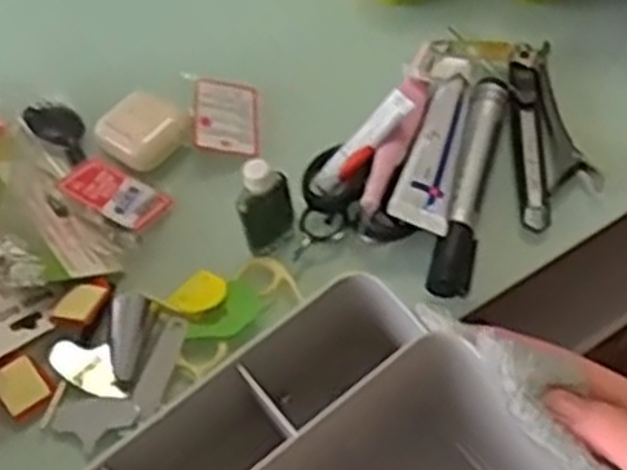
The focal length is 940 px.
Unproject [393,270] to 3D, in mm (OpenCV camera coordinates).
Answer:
(40, 18, 464)

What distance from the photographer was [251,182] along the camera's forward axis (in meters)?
0.435

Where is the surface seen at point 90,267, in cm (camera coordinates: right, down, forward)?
(-10.9, 1.6, 46.6)

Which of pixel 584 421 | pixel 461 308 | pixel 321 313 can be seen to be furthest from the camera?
pixel 461 308

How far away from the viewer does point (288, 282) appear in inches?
18.07

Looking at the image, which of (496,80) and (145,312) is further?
(496,80)

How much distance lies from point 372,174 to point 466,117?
0.063 meters

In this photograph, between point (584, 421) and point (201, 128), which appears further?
point (201, 128)

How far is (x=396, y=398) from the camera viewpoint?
0.383 metres

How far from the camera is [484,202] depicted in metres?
0.470

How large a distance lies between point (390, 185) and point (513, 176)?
0.220 ft

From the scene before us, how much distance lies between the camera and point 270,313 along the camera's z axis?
45.5cm

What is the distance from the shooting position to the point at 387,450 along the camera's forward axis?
0.381 metres

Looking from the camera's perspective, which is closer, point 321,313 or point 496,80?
point 321,313

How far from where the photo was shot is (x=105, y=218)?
47.7 centimetres

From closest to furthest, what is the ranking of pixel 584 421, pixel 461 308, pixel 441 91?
pixel 584 421, pixel 461 308, pixel 441 91

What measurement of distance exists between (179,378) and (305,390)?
0.065 meters

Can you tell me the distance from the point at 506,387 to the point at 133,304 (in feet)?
0.676

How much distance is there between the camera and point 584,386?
30.5 centimetres

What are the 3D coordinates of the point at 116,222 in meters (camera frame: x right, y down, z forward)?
(-0.098, -0.006, 0.476)

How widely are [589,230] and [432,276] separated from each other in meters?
0.092

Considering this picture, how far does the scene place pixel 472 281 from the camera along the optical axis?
450 mm

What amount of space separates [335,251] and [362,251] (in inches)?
0.55
